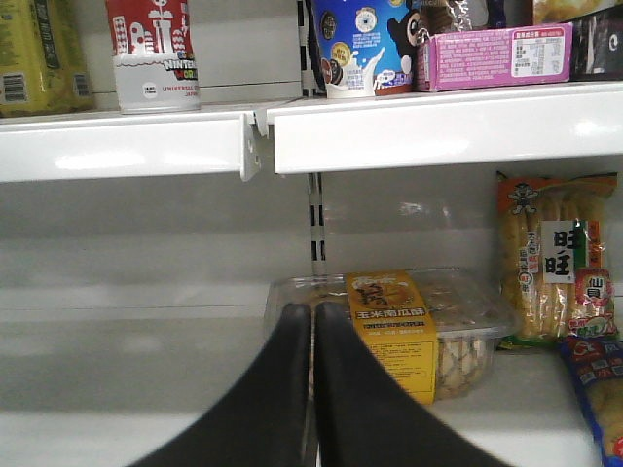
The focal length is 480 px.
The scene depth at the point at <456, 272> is 22.1 in.
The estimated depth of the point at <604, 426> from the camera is 15.2 in.
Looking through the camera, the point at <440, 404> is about 18.4 in away.
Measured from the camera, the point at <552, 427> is 16.8 in away.
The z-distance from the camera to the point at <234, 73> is 23.3 in.
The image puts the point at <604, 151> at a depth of 8.6 in.
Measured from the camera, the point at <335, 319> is 4.1 in away.
